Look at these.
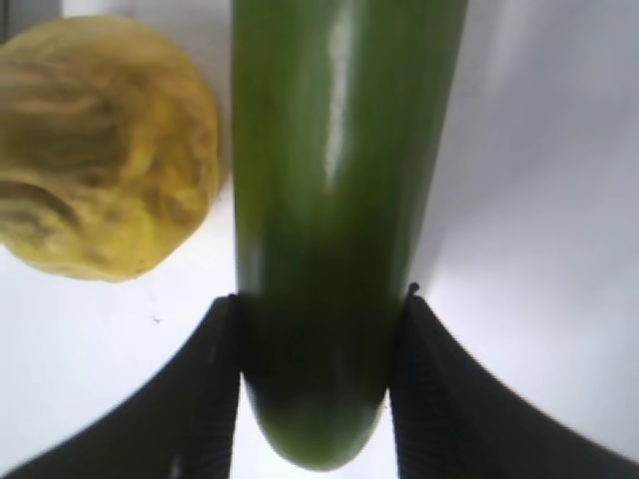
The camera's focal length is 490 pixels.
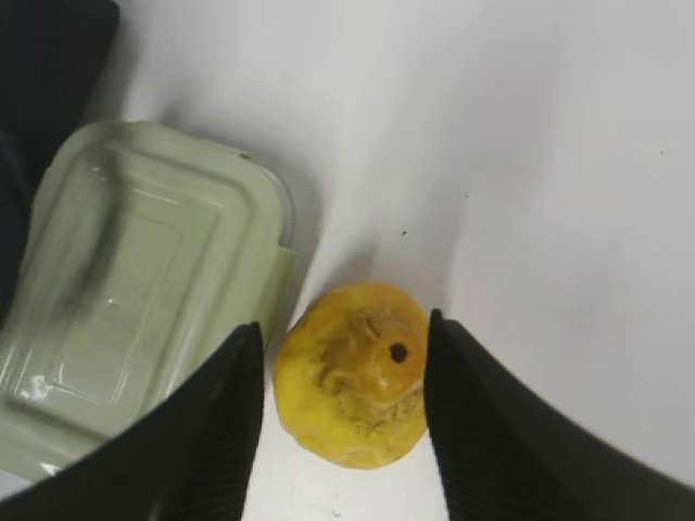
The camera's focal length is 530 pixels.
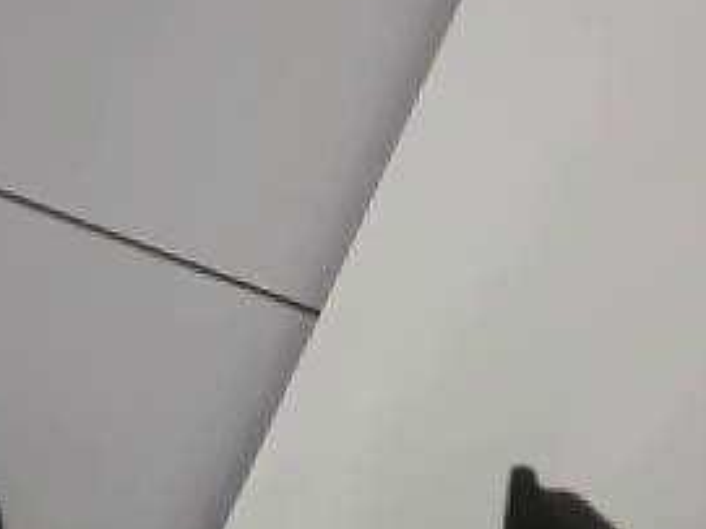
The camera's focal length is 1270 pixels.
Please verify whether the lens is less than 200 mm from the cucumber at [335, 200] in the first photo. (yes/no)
yes
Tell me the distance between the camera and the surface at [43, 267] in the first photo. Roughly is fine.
129 mm
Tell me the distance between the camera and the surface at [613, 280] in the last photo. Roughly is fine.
405 mm
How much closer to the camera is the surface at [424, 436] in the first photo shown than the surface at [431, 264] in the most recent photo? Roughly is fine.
482 mm
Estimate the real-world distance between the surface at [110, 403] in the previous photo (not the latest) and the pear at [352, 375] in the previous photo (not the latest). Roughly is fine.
96 mm
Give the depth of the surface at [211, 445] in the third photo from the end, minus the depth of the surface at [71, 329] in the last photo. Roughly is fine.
-600 mm
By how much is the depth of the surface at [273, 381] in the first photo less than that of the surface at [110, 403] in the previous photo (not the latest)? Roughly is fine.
94 mm
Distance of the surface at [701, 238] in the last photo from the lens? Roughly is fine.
365 mm
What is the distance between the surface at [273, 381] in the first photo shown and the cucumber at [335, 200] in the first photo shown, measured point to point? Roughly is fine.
47 mm
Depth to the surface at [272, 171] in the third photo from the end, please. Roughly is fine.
88 mm
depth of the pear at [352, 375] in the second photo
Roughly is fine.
178 mm
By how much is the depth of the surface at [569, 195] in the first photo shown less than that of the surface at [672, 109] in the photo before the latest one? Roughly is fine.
122 mm
